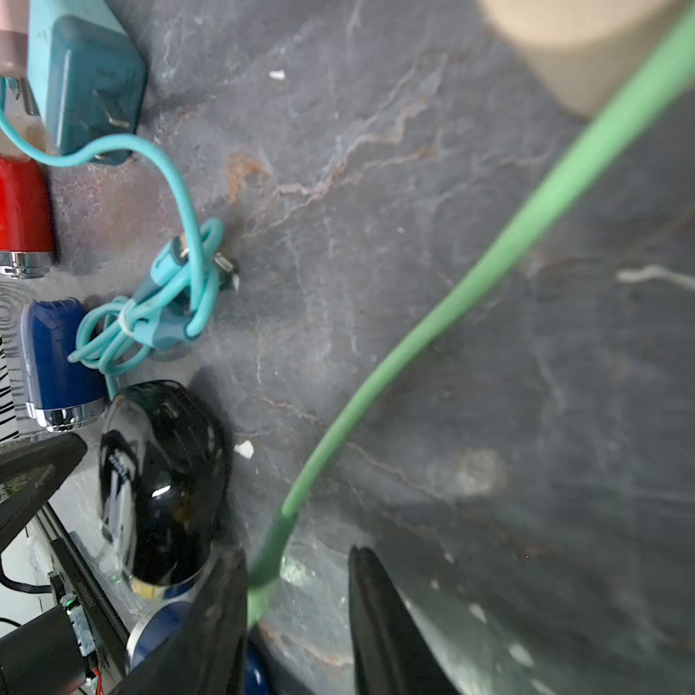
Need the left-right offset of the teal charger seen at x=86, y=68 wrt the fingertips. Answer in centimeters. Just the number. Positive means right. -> -7.0
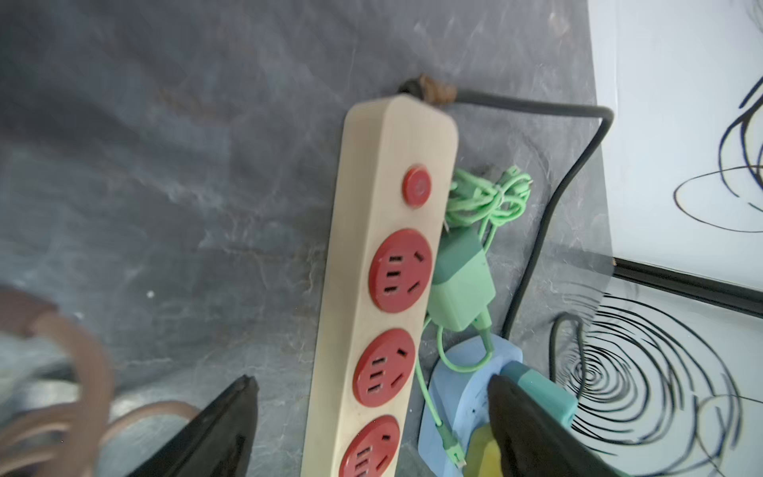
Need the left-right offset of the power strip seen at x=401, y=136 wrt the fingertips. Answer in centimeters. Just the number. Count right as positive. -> 1.0
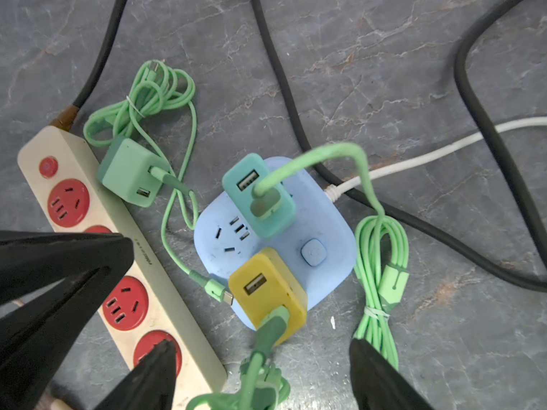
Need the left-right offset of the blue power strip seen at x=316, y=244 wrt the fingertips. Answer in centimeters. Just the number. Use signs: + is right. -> 3.6
